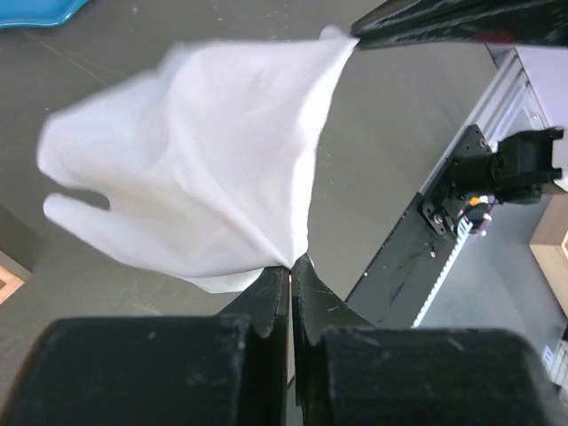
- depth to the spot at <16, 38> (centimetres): 26.4
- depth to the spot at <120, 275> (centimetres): 29.9
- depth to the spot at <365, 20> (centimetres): 14.3
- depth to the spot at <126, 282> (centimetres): 30.1
